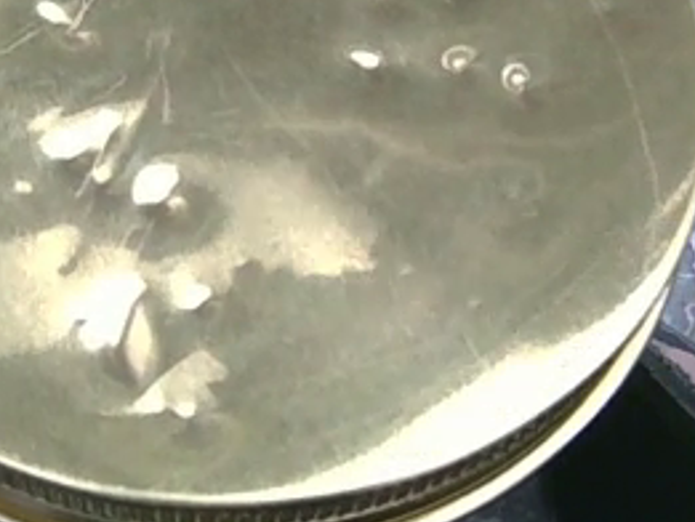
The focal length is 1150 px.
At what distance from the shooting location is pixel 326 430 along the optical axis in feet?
0.260

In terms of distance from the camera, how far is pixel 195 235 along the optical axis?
84 mm

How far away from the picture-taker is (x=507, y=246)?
8.6cm

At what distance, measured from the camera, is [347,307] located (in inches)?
3.26

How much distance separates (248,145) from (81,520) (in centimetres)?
3.0

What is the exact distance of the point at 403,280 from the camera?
84 millimetres

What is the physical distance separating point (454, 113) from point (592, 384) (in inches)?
0.91

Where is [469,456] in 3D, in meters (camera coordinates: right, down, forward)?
(0.008, 0.013, 0.080)

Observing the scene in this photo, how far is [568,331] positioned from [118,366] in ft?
0.104

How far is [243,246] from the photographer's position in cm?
8.4

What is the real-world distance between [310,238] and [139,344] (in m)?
0.015

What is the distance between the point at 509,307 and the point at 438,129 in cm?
1.5

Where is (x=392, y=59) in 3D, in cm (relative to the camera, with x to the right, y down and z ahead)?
(0.3, -1.6, 9.2)

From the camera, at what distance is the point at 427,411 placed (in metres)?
0.081

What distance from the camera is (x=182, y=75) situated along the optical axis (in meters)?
0.089

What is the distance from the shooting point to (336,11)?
0.093 m

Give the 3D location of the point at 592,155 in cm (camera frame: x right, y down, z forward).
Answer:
(1.8, -0.8, 9.0)
